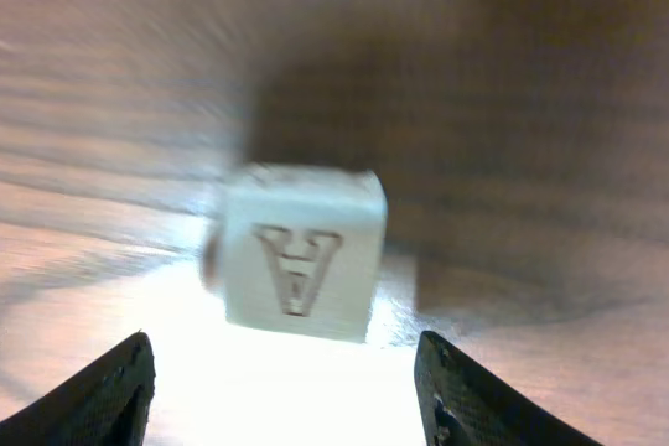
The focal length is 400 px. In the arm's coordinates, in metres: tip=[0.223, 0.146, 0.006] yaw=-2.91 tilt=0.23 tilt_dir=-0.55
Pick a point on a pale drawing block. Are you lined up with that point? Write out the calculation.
Pale drawing block: at (305, 212)
Where the gripper would land: (290, 325)
Offset right in the picture: about 0.007 m
Offset up in the picture: about 0.042 m
Picture right, in the arm's axes = (cos(yaw), sin(yaw)) = (cos(-2.91), sin(-2.91)) = (-0.973, -0.230)
Picture up, in the arm's axes = (-sin(yaw), cos(yaw)) = (0.230, -0.973)
Move = offset right * picture right + offset up * picture up = 0.007 * (-0.973, -0.230) + 0.042 * (0.230, -0.973) = (0.003, -0.042) m
Target = tip + move = (0.223, 0.146) + (0.003, -0.042) = (0.226, 0.104) m
Length of the move = sqrt(0.003^2 + (-0.042)^2) = 0.042 m
Lined up (within 0.02 m)? 0.042 >= 0.02, so no
